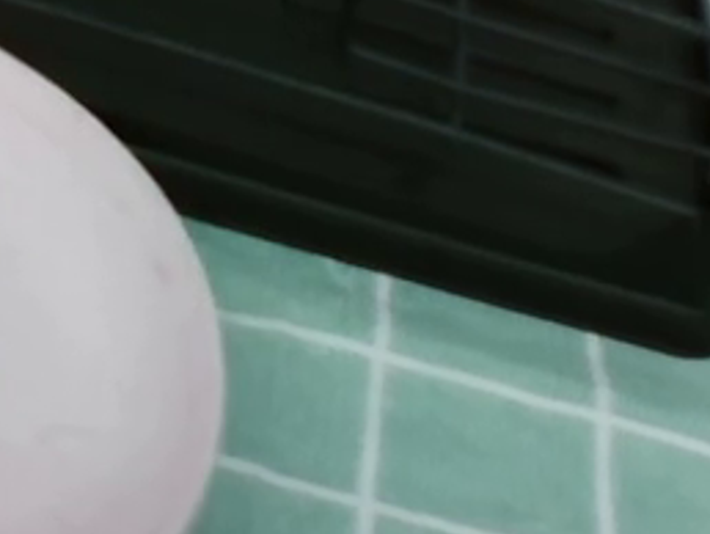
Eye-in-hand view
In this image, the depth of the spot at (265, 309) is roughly 35 centimetres.
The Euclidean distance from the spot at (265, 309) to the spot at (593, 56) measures 12 centimetres.
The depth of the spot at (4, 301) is 31 centimetres.
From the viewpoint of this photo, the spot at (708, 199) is 40 centimetres away.
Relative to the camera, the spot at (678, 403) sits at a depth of 38 centimetres.
